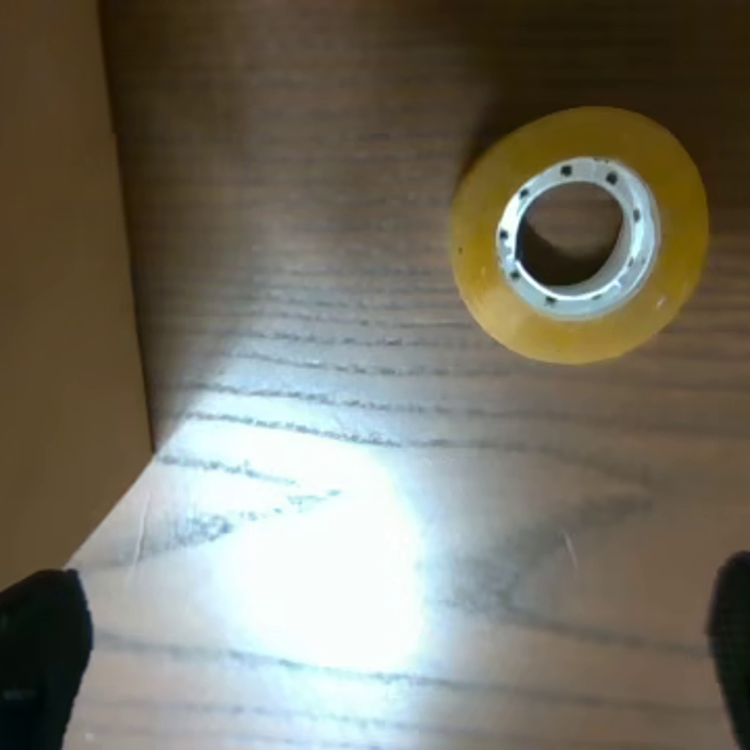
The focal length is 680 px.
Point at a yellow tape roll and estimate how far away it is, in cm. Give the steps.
Position in the image: (578, 323)
Edges: (453, 236), (707, 236)
Size in pixels = 707 − 453 = 254 px
True size ≈ 5.4 cm
Distance = focal length × true size / size in pixels = 680 × 5.4 / 254 = 14.5 cm
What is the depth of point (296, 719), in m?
0.212
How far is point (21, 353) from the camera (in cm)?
12.3
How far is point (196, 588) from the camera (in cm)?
19.9
